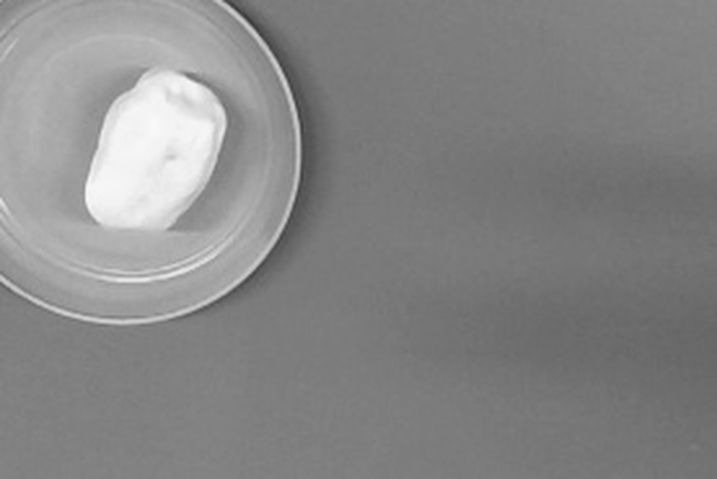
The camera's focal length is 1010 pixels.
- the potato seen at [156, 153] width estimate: 60 millimeters.
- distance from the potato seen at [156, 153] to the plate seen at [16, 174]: 102 millimeters.
